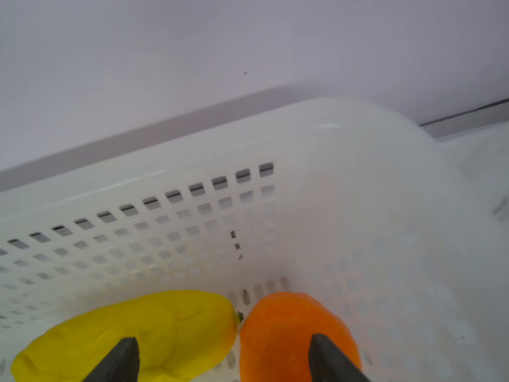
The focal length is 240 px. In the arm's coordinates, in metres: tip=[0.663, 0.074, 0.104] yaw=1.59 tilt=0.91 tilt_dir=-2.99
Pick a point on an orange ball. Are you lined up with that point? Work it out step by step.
Orange ball: at (286, 317)
Spot straight below the gripper: (231, 342)
Error right in the image ≈ 0.029 m
Error up in the image ≈ 0.010 m
Image right, in the arm's axes = (cos(yaw), sin(yaw)) = (cos(1.59), sin(1.59)) = (-0.019, 1.000)
Image up, in the arm's axes = (-sin(yaw), cos(yaw)) = (-1.000, -0.019)
Move = error right · image right + error up · image up = 0.029 · (-0.019, 1.000) + 0.010 · (-1.000, -0.019) = (-0.011, 0.029) m
New position = tip + move = (0.663, 0.074) + (-0.011, 0.029) = (0.652, 0.103) m
Distance to move = √((-0.011)² + 0.029²) = 0.031 m
Lined up (within 0.02 m)? 0.031 ≥ 0.02, so no
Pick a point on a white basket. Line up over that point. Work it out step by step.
White basket: at (312, 197)
Spot straight below the gripper: (231, 342)
Error right in the image ≈ 0.046 m
Error up in the image ≈ 0.060 m
Image right, in the arm's axes = (cos(yaw), sin(yaw)) = (cos(1.59), sin(1.59)) = (-0.019, 1.000)
Image up, in the arm's axes = (-sin(yaw), cos(yaw)) = (-1.000, -0.019)
Move = error right · image right + error up · image up = 0.046 · (-0.019, 1.000) + 0.060 · (-1.000, -0.019) = (-0.061, 0.045) m
New position = tip + move = (0.663, 0.074) + (-0.061, 0.045) = (0.602, 0.119) m
Distance to move = √((-0.061)² + 0.045²) = 0.076 m
Already lined up (within 0.02 m)? 0.076 ≥ 0.02, so no
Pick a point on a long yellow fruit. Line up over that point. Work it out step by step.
Long yellow fruit: at (182, 323)
Spot straight below the gripper: (231, 342)
Error right in the image ≈ -0.024 m
Error up in the image ≈ 0.009 m
Image right, in the arm's axes = (cos(yaw), sin(yaw)) = (cos(1.59), sin(1.59)) = (-0.019, 1.000)
Image up, in the arm's axes = (-sin(yaw), cos(yaw)) = (-1.000, -0.019)
Move = error right · image right + error up · image up = -0.024 · (-0.019, 1.000) + 0.009 · (-1.000, -0.019) = (-0.009, -0.024) m
New position = tip + move = (0.663, 0.074) + (-0.009, -0.024) = (0.654, 0.050) m
Distance to move = √((-0.009)² + (-0.024)²) = 0.026 m
Already lined up (within 0.02 m)? 0.026 ≥ 0.02, so no
